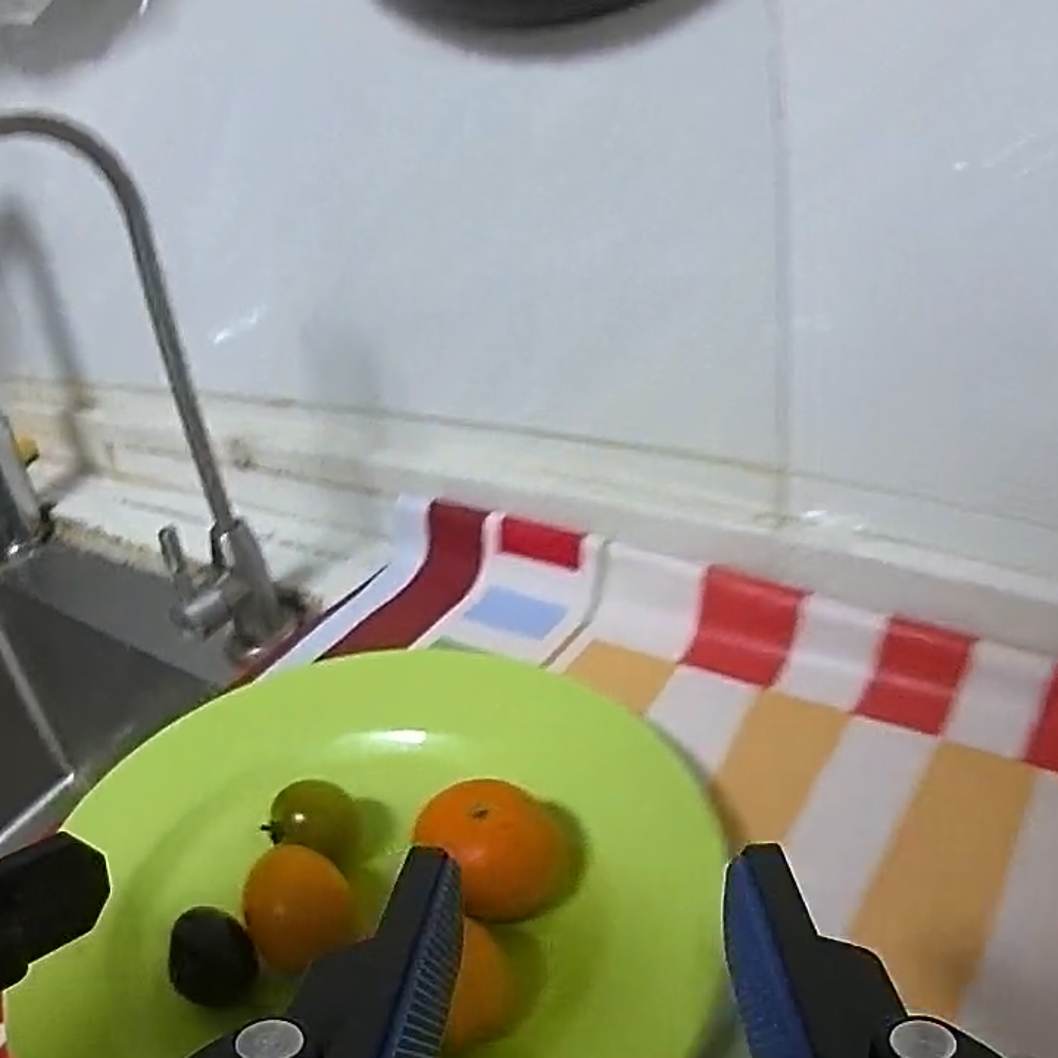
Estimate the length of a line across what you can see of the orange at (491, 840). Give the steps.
Physical size ≈ 4.2 cm
Endpoints: (450, 786), (542, 906)
Size in the image = sqrt((542 - 450)^2 + (906 - 786)^2) = 151 px
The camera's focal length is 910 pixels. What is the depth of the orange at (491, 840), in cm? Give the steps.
Depth = focal length * physical size / size in the image = 910 * 4.2 / 151 = 25.3 cm
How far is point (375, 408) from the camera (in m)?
0.429
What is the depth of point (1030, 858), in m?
0.254
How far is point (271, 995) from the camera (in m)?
0.233
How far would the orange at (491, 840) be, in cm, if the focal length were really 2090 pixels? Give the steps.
Depth = focal length * physical size / size in the image = 2090 * 4.2 / 151 = 58.1 cm
